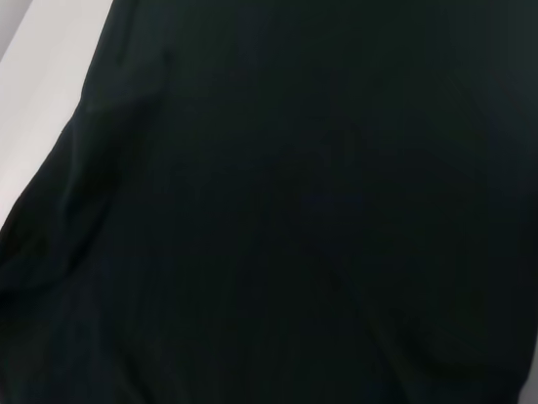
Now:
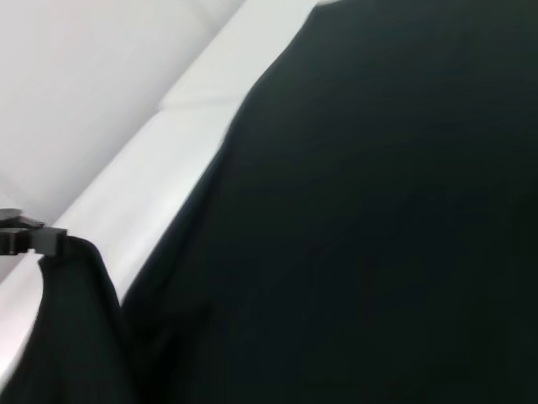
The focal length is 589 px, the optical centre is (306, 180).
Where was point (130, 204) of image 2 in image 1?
[32, 96]
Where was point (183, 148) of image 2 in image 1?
[74, 21]
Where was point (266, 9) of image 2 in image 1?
out of view
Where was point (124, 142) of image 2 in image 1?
[14, 31]
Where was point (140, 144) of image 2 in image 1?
[29, 28]
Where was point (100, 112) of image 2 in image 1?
out of view
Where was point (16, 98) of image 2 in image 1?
out of view
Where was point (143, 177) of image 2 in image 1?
[39, 63]
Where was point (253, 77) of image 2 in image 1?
out of view
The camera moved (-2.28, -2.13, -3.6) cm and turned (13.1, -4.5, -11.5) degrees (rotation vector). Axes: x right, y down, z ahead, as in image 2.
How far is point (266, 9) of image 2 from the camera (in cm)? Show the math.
Match in image 1: out of view, so can't triangulate
Estimated depth ≈ 90.1 cm
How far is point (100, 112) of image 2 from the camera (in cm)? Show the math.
Match in image 1: out of view, so can't triangulate
Estimated depth ≈ 89.6 cm
